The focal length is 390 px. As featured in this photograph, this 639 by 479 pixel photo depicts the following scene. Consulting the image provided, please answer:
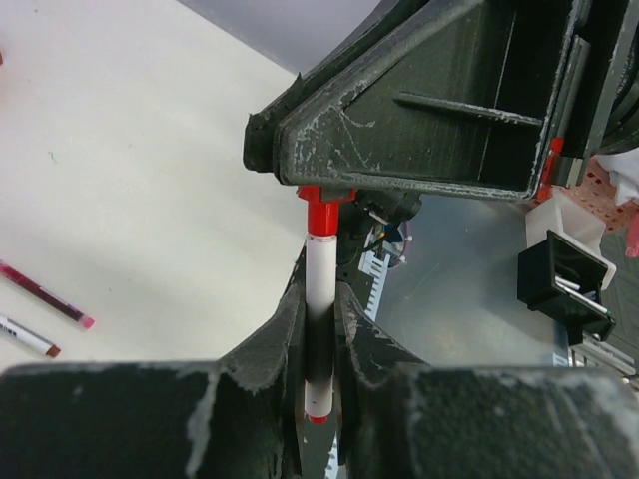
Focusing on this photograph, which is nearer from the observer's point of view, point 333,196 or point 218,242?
point 333,196

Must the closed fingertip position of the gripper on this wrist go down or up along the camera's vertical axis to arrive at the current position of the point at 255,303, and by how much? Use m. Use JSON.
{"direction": "down", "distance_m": 0.058}

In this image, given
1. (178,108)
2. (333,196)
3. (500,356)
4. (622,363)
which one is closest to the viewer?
(333,196)

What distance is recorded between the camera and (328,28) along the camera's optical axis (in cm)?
68.0

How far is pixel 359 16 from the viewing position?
25.65 inches

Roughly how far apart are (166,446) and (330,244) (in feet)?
0.28

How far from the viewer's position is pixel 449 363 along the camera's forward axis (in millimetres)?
550

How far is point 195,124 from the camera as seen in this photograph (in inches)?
21.24

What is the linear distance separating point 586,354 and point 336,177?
0.77m

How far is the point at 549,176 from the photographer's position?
0.12m

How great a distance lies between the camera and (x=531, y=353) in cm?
63.2

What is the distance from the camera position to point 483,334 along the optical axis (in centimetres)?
60.4

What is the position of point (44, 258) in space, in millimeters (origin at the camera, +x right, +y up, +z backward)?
(-281, -20, -384)

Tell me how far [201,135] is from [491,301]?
1.717 ft

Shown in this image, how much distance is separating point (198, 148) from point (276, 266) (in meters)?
0.19

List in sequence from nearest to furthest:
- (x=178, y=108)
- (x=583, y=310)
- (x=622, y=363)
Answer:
(x=178, y=108), (x=583, y=310), (x=622, y=363)

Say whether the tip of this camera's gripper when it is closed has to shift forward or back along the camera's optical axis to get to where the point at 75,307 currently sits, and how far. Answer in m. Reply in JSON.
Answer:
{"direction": "forward", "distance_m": 0.228}

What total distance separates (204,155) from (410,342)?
0.38 metres

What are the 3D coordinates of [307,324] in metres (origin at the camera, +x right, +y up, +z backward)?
(-0.006, -0.027, -0.120)

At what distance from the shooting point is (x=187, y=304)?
42.7cm

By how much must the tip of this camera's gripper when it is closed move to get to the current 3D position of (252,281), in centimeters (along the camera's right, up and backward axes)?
(-8.7, -3.3, -32.5)

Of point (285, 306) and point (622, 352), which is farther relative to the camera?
point (622, 352)

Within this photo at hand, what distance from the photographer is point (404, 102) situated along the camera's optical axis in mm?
99

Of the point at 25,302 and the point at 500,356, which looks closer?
the point at 25,302

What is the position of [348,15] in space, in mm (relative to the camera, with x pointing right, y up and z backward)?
(39, 379, -655)

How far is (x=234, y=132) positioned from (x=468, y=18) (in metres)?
0.50

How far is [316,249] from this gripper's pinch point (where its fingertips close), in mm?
41
